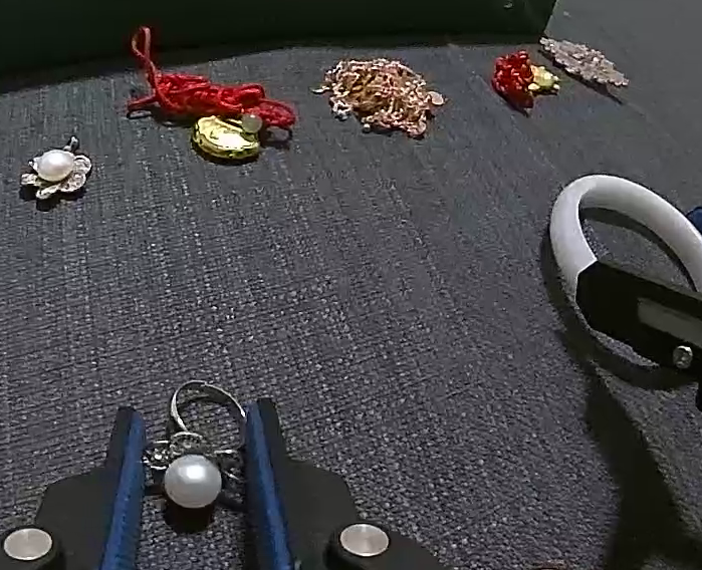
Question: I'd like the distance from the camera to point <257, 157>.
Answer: ~184 mm

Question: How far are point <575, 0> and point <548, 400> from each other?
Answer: ~280 mm

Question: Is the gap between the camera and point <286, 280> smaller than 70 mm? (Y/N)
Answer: N

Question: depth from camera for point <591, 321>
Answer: ~154 mm

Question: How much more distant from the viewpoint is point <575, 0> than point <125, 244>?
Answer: ~175 mm

